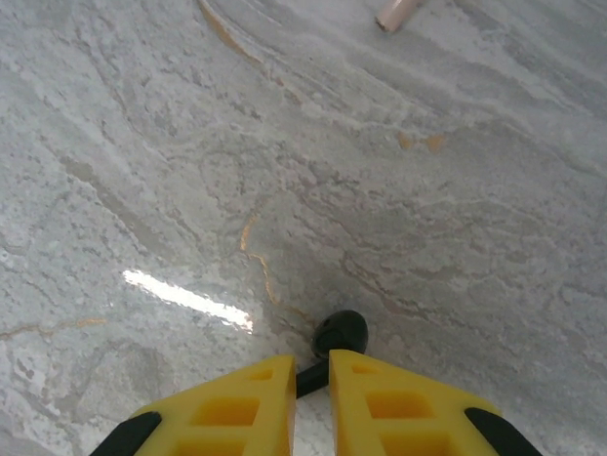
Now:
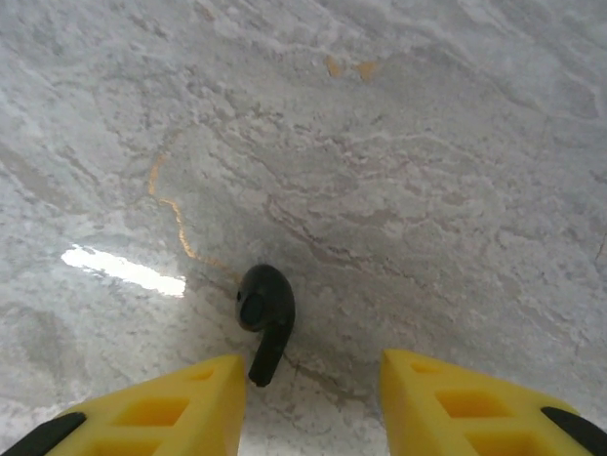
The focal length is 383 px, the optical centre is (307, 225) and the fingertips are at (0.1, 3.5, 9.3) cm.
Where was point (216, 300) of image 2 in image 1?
[295, 343]
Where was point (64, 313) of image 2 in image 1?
[165, 350]
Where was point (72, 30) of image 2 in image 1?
[185, 116]
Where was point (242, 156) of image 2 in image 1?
[322, 218]
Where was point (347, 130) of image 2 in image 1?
[416, 195]
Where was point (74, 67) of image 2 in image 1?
[185, 145]
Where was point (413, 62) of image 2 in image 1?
[477, 136]
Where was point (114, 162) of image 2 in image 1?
[213, 222]
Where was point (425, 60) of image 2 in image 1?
[488, 133]
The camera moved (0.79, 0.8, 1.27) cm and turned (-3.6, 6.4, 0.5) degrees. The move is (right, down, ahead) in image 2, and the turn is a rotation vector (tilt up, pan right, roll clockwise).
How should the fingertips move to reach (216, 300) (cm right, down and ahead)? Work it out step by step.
In image 1: (295, 343)
Lens distortion: small
Corrected for the turn = (295, 343) rotated by (3.6, -6.4, -0.5) degrees = (253, 318)
Parallax in x = 253 - 216 = 37 px
Pixels from centre = 253 - 307 = -54 px
Depth = (focal length × move right - pixels from centre × move ahead) / parallax = (383 × 0.79 - (-54) × 1.27) / 37 = (302.57 - (-68.58)) / 37 = 371.15 / 37 = 10.0 cm
Right of the camera = (x - centre x) × depth / focal length = (216 - 307) × 10.0 / 383 = -2.4 cm
Down from the camera = (y - centre y) × depth / focal length = (300 - 225) × 10.0 / 383 = 2.0 cm
Offset = (right, down, depth) - fingertips = (-2.4, 2.0, 10.0) - (0.1, 3.5, 9.3) = (-2.5, -1.5, 0.7) cm
Between the fingers? maybe
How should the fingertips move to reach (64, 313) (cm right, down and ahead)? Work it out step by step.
In image 1: (165, 350)
Lens distortion: small
Corrected for the turn = (165, 350) rotated by (3.6, -6.4, -0.5) degrees = (118, 331)
Parallax in x = 118 - 64 = 54 px
Pixels from centre = 118 - 307 = -189 px
Depth = (focal length × move right - pixels from centre × move ahead) / parallax = (383 × 0.79 - (-189) × 1.27) / 54 = (302.57 - (-240.03)) / 54 = 542.6 / 54 = 10.0 cm
Right of the camera = (x - centre x) × depth / focal length = (64 - 307) × 10.0 / 383 = -6.3 cm
Down from the camera = (y - centre y) × depth / focal length = (313 - 225) × 10.0 / 383 = 2.3 cm
Offset = (right, down, depth) - fingertips = (-6.3, 2.3, 10.0) - (0.1, 3.5, 9.3) = (-6.4, -1.2, 0.7) cm
Between the fingers? no
